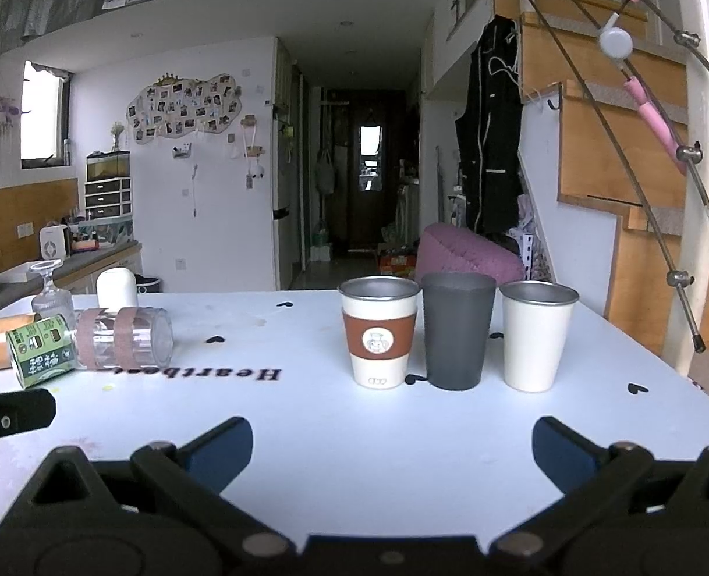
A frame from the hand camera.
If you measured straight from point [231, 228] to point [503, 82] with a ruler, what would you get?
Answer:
230.4 cm.
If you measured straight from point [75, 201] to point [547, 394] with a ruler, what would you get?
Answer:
348.4 cm.
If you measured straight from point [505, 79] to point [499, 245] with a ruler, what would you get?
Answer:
45.7 cm.
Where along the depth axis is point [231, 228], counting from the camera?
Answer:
293.5 cm.
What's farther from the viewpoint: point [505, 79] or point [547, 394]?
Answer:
Point [505, 79].
